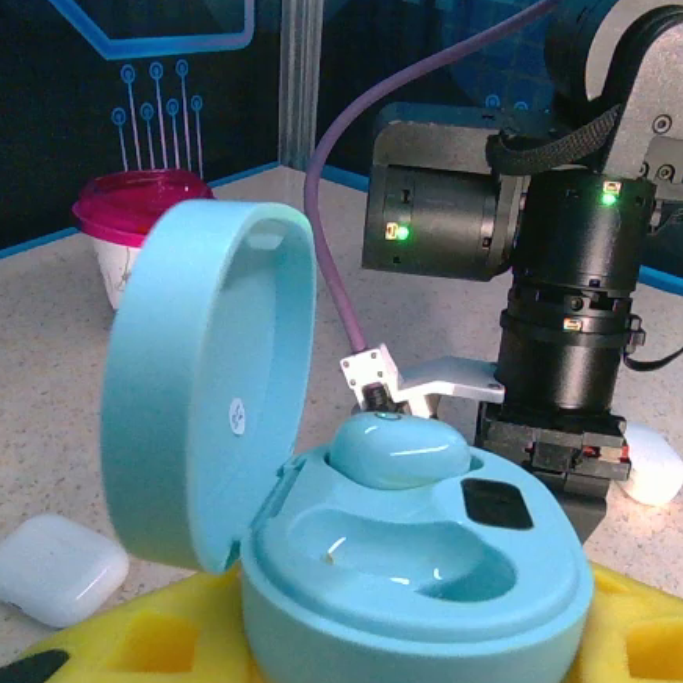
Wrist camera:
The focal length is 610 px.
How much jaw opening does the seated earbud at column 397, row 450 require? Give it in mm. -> 10 millimetres.
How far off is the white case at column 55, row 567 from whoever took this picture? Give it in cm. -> 27.5 centimetres.
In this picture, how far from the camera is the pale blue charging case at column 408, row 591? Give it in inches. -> 2.2 inches.
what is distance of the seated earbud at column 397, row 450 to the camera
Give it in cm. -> 8.0 centimetres.
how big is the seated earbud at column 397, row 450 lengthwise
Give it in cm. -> 2.0 centimetres.
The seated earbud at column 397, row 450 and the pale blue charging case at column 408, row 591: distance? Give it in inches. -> 1.0 inches.
